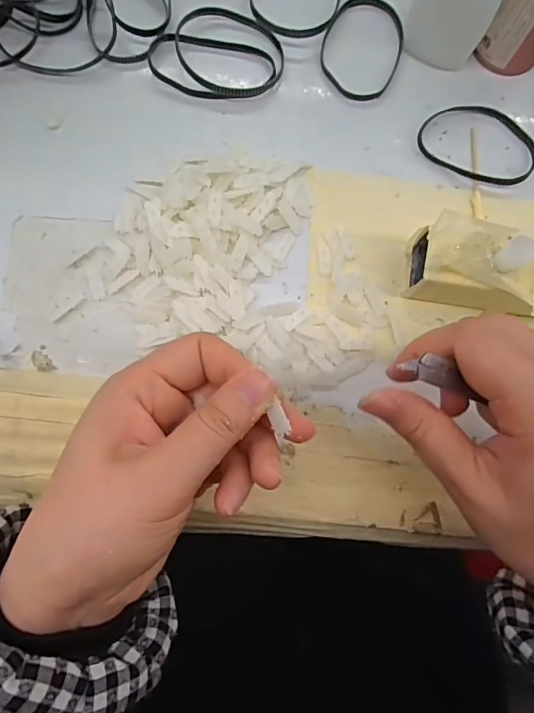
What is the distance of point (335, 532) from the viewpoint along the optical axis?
243 millimetres

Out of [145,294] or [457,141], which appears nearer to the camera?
[145,294]

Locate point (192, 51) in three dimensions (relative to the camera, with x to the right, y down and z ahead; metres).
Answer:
(-0.044, -0.179, 0.276)

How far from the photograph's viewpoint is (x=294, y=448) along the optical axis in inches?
9.68

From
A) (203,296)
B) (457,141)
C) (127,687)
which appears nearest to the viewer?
(127,687)

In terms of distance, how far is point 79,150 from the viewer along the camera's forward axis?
0.874 feet

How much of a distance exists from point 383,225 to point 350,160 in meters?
0.044

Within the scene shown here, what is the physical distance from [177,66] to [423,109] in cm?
14.8

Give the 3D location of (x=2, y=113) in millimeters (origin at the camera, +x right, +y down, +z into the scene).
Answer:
(-149, -138, 266)

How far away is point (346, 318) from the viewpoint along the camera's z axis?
0.256 meters

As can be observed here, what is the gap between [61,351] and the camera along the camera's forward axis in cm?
25.0

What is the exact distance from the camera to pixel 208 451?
6.68 inches

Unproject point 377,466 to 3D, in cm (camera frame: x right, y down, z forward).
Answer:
(5.8, 5.8, 24.7)

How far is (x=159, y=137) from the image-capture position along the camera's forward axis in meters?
0.270

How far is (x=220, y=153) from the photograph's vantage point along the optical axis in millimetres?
267

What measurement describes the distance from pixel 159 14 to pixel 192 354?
21.6cm

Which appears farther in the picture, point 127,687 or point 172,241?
point 172,241

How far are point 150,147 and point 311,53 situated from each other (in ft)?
0.369

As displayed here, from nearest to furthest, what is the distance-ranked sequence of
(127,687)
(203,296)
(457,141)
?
1. (127,687)
2. (203,296)
3. (457,141)

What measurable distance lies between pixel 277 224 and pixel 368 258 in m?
0.055

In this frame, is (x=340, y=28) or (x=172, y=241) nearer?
(x=172, y=241)

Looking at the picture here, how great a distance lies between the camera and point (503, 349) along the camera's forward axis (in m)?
0.174

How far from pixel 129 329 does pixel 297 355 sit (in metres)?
0.091
